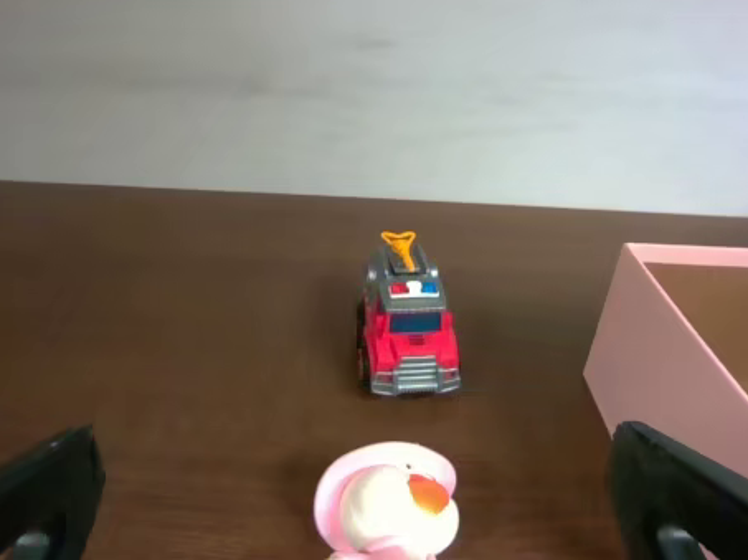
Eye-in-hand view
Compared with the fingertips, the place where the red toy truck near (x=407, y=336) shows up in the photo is higher.
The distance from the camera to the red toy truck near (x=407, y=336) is 33.5 cm.
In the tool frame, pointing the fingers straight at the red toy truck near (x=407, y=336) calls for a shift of 3.1 cm right and 11.6 cm down.
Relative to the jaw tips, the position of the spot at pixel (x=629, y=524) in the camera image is lower.
